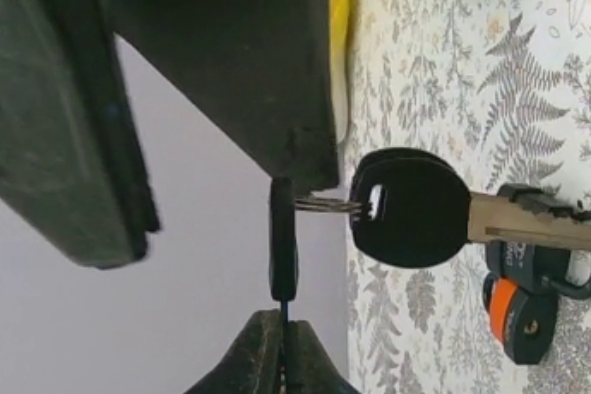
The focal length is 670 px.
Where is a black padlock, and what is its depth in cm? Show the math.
Pixel: (521, 317)
Edges: (486, 313), (552, 334)
Span in the image = √((552 − 486)² + (334 − 313)²) = 69 px
Physical span ≈ 4.3 cm
Depth = focal length × physical span ÷ span in the image = 670 × 4.3 ÷ 69 = 41.8 cm
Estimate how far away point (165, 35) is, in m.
0.156
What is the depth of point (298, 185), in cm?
15.5
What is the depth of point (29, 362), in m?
0.728
